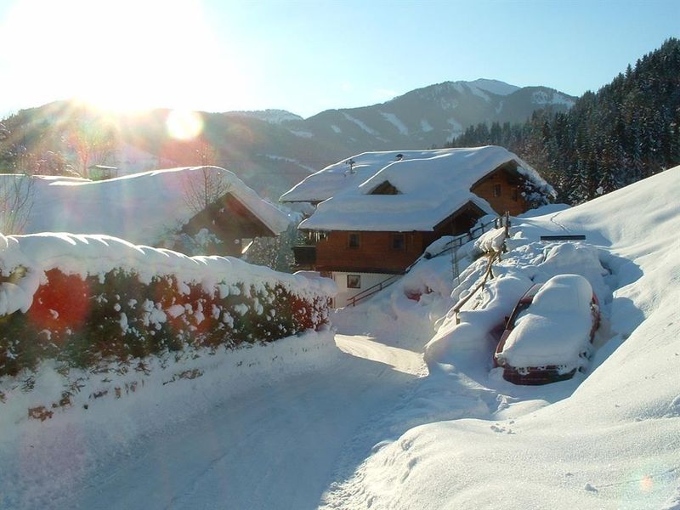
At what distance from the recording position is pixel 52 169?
39438 mm

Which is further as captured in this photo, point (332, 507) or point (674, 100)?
point (674, 100)

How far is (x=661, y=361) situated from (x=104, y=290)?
627cm

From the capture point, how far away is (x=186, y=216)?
18328mm

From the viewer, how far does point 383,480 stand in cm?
586

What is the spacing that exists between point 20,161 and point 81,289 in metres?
28.0

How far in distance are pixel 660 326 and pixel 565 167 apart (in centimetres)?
5711

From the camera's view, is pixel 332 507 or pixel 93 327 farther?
pixel 93 327

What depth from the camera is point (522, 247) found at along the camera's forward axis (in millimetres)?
16312

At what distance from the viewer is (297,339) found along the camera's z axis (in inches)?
515

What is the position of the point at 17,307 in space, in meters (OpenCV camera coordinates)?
(-3.24, 0.53, 5.89)

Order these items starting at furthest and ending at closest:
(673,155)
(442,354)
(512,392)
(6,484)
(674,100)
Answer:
(674,100) → (673,155) → (442,354) → (512,392) → (6,484)

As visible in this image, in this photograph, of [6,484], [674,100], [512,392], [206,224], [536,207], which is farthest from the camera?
[674,100]

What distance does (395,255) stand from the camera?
29.1 m

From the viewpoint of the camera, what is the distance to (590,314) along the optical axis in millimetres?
9992

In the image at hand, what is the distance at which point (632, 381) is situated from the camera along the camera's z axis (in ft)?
17.1

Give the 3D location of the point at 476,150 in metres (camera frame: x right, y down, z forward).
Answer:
(7.87, -6.01, 33.81)

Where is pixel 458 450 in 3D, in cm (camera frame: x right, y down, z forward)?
(106, 175, 523)

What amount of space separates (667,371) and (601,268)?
882cm

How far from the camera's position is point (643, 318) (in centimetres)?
913

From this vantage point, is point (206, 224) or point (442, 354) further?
point (206, 224)

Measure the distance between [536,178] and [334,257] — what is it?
13.5 meters

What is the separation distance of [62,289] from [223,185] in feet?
44.9
